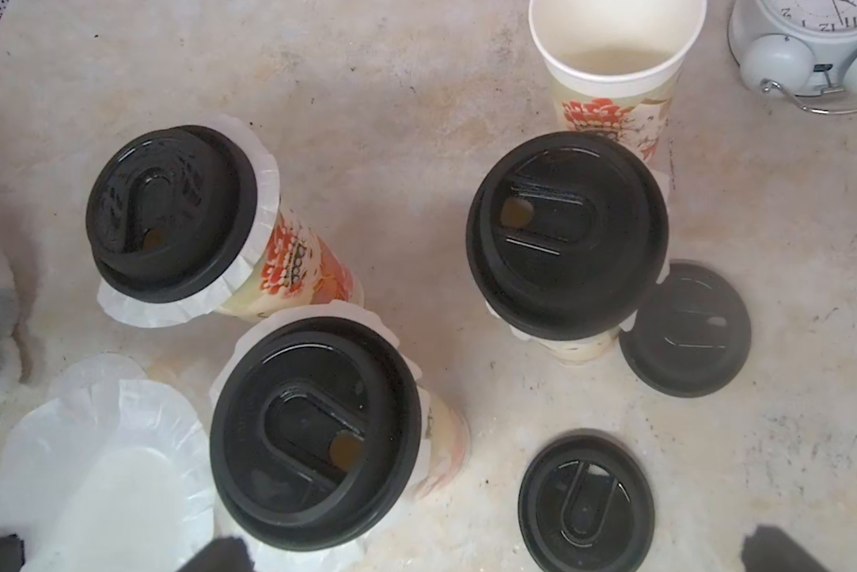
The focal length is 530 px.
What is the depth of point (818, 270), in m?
0.382
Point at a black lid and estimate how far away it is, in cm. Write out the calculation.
Pixel: (566, 236)
Opposite edges: (566, 131), (566, 339)
Apparent size = 339 - 131 = 208 px
Physical size: about 8.5 cm
Depth = focal length * physical size / apparent size = 530 * 8.5 / 208 = 21.7 cm
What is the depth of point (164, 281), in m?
0.262
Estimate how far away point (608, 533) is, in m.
0.339
